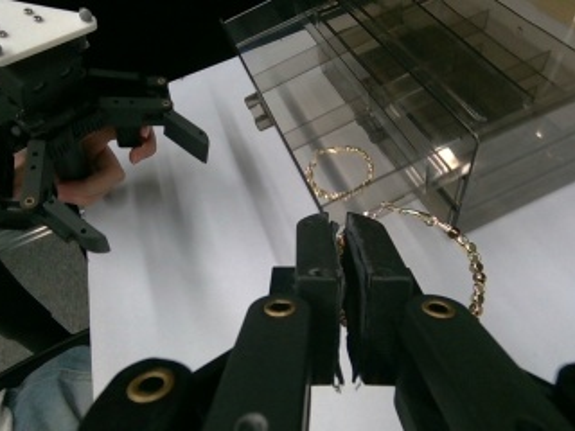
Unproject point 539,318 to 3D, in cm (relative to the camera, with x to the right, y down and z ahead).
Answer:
(15.8, 6.5, 23.9)

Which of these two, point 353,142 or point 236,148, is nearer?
point 353,142

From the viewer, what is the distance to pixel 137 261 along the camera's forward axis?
33.9 centimetres

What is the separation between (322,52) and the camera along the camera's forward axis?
30.9 centimetres

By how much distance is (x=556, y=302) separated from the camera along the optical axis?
24.2 cm

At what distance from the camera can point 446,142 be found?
21.4 cm

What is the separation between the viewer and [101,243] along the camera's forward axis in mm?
230

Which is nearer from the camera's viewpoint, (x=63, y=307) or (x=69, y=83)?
(x=69, y=83)

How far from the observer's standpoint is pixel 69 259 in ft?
4.135

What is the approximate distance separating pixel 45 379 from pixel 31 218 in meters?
0.264

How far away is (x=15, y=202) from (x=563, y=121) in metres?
0.320

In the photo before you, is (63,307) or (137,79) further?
(63,307)

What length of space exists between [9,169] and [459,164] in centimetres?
27.2

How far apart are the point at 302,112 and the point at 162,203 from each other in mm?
164

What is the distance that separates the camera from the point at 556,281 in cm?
24.9

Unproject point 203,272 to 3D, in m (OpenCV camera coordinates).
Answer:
(-0.067, 0.046, 0.317)

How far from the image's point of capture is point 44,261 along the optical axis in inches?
50.54
